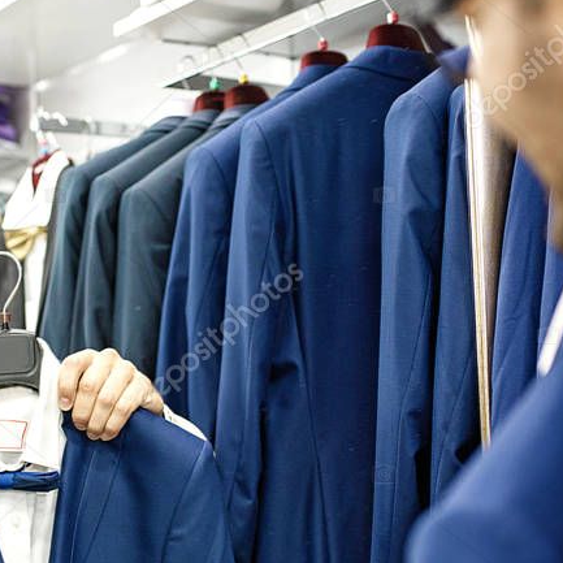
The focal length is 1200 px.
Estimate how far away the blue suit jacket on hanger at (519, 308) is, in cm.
157.2
